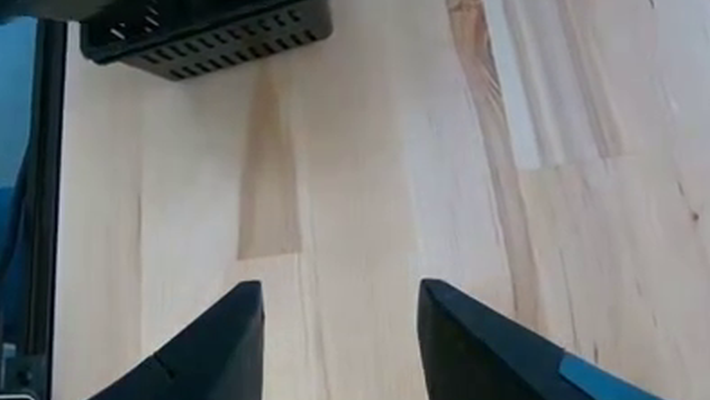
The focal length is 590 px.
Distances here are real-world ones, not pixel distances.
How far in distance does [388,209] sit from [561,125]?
0.075m

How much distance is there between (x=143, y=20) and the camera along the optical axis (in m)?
0.246

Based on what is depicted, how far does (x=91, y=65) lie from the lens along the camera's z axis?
0.312 metres

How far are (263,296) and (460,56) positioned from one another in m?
0.133

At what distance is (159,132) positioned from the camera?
0.287m

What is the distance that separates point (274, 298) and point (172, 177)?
3.20 inches

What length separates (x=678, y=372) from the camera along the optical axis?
21.0cm

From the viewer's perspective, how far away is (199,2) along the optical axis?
24.3 cm

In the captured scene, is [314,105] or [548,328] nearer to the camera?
[548,328]

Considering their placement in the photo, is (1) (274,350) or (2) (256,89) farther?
(2) (256,89)

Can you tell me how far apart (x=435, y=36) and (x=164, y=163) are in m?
0.140

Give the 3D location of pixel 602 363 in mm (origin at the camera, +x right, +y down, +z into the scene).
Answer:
(87, 58, 216)

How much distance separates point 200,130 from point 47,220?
107 millimetres

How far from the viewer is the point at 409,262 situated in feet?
0.786

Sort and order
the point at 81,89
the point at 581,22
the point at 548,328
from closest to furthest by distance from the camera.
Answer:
the point at 548,328 → the point at 581,22 → the point at 81,89

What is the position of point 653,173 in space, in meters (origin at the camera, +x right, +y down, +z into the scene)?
(0.109, -0.010, 0.229)

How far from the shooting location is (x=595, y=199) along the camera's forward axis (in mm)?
231

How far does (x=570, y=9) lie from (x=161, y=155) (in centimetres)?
19.5

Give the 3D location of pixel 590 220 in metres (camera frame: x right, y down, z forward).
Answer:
(0.087, 0.008, 0.229)

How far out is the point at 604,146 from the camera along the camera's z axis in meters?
0.235

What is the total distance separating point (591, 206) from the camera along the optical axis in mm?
230

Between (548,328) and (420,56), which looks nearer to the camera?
(548,328)

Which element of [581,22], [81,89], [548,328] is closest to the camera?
[548,328]
